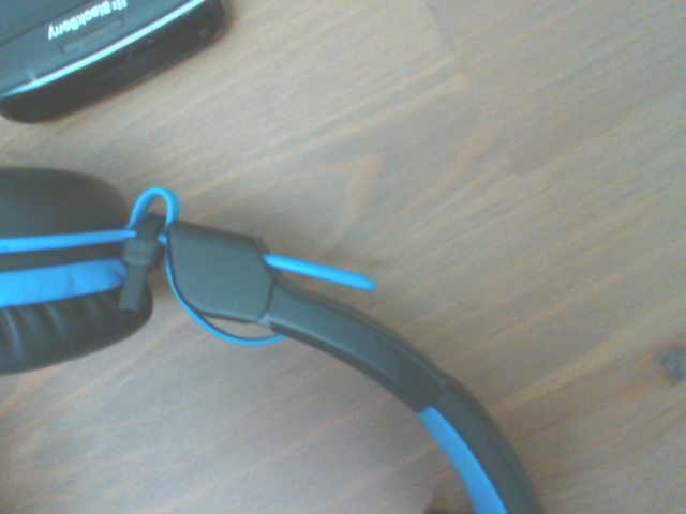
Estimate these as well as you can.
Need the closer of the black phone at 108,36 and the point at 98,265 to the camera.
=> Pretty sure it's the point at 98,265.
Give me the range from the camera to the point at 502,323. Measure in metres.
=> It's 0.154 metres away.
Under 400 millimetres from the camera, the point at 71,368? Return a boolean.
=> true
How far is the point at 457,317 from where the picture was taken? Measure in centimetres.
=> Approximately 15.5 centimetres.
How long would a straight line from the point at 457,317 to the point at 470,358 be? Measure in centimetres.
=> Straight line: 1.0 centimetres.
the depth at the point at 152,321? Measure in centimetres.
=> Roughly 16.2 centimetres.
